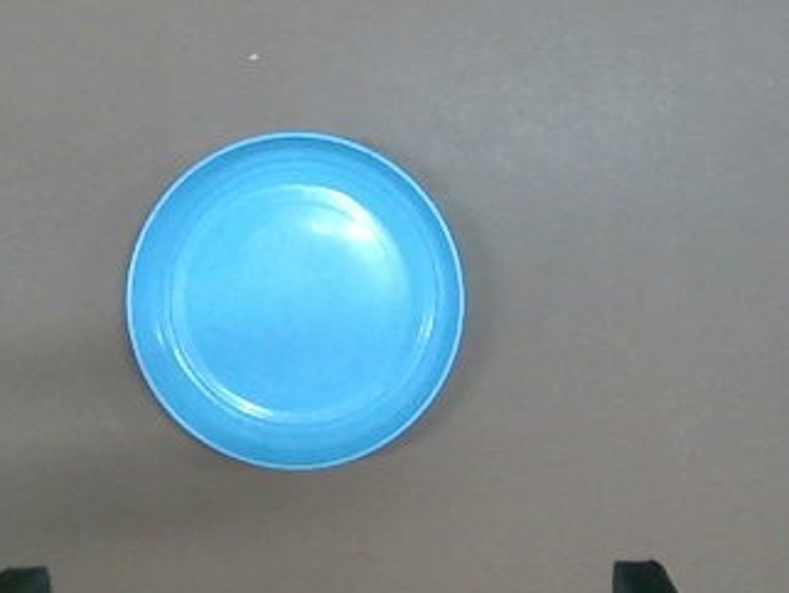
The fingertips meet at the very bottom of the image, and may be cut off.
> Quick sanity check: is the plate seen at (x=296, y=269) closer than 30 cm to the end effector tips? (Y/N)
N
